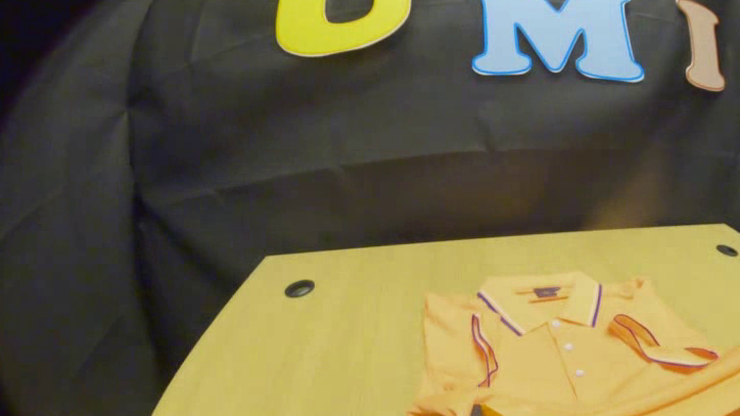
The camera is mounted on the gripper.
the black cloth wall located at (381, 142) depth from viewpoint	27.8 inches.
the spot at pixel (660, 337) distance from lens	9.5 inches.
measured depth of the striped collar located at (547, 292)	15.7 inches.
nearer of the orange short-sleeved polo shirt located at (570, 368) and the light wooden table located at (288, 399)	The orange short-sleeved polo shirt.
